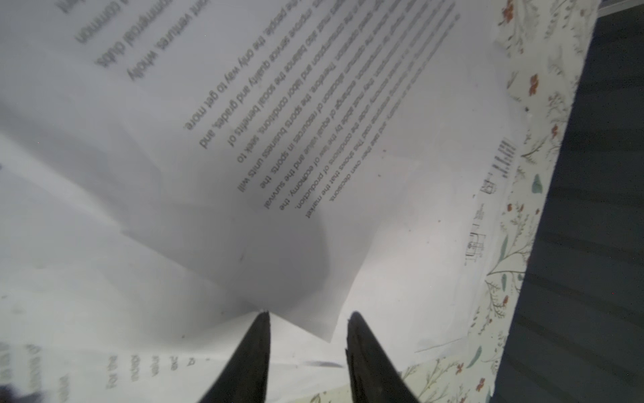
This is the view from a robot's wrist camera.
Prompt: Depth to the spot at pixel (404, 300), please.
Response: The depth is 0.156 m.

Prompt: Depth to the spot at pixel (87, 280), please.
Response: The depth is 0.073 m.

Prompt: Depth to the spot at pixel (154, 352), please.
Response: The depth is 0.087 m.

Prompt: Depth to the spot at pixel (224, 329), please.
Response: The depth is 0.098 m.

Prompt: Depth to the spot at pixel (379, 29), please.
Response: The depth is 0.109 m.

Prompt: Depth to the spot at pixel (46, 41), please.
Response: The depth is 0.061 m.

